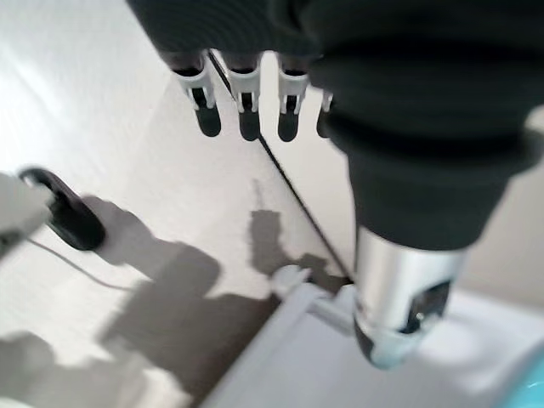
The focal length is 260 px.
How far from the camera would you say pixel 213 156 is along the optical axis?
0.59 metres

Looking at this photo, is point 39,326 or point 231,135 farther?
point 231,135

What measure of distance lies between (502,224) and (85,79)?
734 mm

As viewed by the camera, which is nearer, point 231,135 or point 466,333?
point 466,333

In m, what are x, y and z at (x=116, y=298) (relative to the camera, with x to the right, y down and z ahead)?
(-0.288, 0.137, 0.494)

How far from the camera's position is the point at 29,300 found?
1.424 feet

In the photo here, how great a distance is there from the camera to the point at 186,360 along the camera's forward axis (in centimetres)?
54.8

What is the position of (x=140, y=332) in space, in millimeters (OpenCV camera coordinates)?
(-250, 208, 511)

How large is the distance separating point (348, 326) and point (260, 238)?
10.87 inches

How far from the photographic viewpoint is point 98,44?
19.55 inches

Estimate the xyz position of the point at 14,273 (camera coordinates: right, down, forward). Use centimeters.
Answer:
(-41.4, 7.7, 42.7)

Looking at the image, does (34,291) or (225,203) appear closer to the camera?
(34,291)

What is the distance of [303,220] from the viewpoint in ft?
2.27

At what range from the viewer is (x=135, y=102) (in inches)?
20.64

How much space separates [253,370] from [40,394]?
35.9 cm

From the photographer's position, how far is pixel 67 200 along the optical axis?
0.44 m

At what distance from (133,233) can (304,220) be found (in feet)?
1.33

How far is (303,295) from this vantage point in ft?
1.97

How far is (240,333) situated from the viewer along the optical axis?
60.2 centimetres

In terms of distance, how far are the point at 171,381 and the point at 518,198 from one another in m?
0.66

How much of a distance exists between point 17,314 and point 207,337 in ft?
1.07
